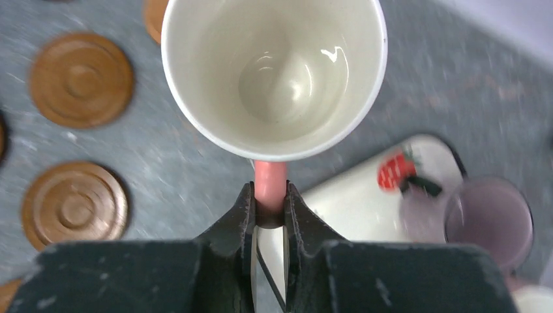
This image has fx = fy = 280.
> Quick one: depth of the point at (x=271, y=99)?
I'd say 150 mm.
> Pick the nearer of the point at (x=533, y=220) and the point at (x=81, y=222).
The point at (x=81, y=222) is nearer the lens.
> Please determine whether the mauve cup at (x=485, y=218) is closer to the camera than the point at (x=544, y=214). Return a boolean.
true
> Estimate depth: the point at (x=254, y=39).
Estimated at 138 mm.
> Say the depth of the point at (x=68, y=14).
It's 324 mm away.
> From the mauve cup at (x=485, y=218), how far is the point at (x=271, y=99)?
It's about 280 mm.
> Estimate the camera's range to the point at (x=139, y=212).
Looks like 319 mm.
